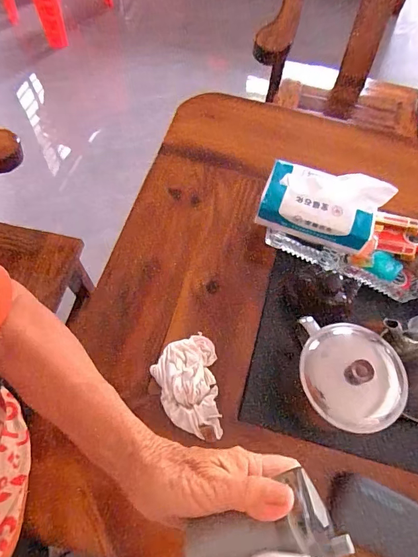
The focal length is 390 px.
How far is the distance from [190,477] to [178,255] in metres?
0.405

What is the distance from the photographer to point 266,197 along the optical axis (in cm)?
56.0

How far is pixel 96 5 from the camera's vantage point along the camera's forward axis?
228.7 cm

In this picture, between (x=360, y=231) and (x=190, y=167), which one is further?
(x=190, y=167)

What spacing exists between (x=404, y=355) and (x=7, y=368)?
42.9cm

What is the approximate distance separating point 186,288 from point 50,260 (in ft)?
1.725

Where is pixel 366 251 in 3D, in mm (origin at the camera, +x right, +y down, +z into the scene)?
(236, -41, 580)

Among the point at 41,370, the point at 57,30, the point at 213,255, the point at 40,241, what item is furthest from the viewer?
the point at 57,30

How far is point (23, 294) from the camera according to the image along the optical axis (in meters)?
0.336

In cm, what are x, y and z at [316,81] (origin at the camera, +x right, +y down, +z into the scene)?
(42.1, -77.0, 151.3)

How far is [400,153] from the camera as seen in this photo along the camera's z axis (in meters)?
0.697

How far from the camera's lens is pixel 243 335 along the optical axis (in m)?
0.570

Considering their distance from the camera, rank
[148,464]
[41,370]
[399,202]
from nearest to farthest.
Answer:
[148,464] → [41,370] → [399,202]

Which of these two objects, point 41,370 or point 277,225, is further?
point 277,225

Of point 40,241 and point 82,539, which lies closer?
point 82,539

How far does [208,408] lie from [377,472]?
0.223 metres

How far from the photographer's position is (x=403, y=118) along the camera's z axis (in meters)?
1.243

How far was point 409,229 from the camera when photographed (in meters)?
0.598

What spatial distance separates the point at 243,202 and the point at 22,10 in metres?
2.011

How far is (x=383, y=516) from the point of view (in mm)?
440

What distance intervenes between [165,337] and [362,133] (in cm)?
52.3

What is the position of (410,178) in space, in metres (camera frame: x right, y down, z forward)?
(0.362, -0.180, 0.694)

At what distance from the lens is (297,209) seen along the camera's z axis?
1.792ft
